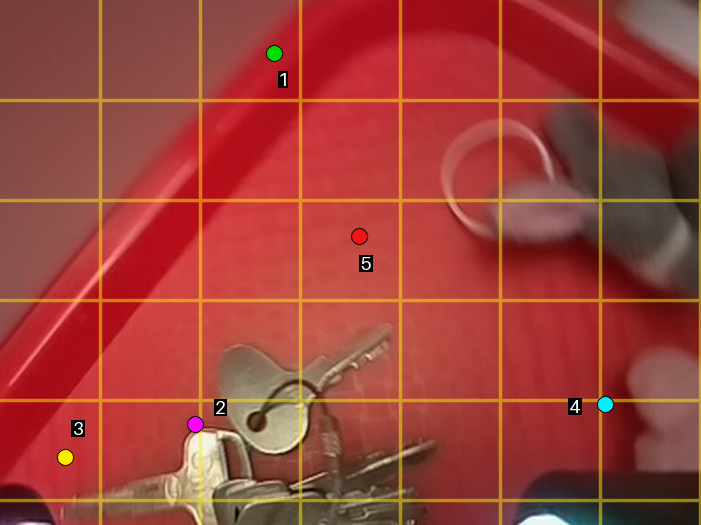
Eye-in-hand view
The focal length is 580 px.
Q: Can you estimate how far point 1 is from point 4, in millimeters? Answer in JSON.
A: {"estimate_mm": 140}
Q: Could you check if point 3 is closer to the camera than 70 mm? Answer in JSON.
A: {"estimate": false}
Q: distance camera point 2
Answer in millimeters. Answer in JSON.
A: {"estimate_mm": 163}
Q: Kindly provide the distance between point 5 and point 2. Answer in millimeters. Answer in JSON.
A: {"estimate_mm": 74}
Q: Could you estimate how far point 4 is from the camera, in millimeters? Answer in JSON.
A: {"estimate_mm": 165}
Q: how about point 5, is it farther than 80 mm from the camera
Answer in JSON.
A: {"estimate": true}
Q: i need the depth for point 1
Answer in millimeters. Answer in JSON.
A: {"estimate_mm": 181}
